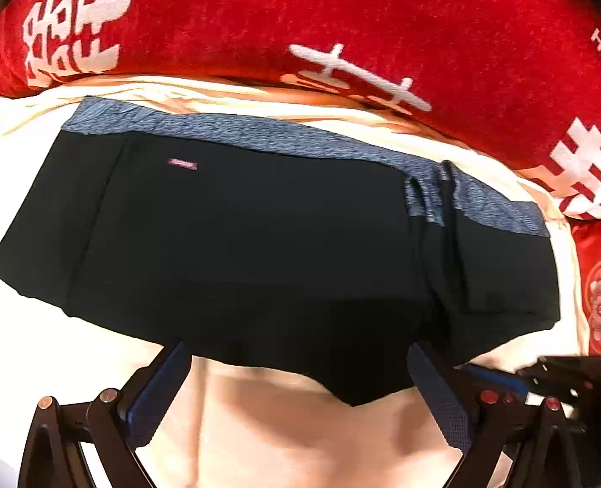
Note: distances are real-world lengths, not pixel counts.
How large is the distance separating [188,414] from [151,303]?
0.099 metres

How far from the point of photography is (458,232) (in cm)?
19.1

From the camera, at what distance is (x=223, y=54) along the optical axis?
211 mm

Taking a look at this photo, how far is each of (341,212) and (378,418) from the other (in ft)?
0.586

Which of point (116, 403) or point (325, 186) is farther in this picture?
point (325, 186)

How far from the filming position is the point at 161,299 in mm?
168

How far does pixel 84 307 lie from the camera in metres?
0.143

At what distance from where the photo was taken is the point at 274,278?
0.653 feet

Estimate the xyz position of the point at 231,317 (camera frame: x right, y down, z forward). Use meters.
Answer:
(-0.049, 0.052, 0.177)

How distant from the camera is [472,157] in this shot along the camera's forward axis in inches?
12.17

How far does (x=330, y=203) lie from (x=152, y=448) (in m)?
0.275

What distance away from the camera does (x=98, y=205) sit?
0.175 meters

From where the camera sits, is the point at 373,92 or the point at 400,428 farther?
the point at 373,92

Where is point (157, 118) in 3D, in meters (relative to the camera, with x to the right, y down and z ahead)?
(-0.146, -0.132, 0.219)

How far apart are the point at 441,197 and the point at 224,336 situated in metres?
0.217

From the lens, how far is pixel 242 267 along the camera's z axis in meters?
0.197

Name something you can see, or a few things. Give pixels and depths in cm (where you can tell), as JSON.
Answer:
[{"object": "small pink label", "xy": [183, 165], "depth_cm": 21.1}, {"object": "pants", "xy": [254, 238], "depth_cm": 20.8}, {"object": "grey-blue waistband", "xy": [254, 132], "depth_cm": 23.0}, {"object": "cream sheet", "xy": [297, 463]}]

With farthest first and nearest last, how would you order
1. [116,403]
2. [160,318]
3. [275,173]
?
[275,173] > [160,318] > [116,403]
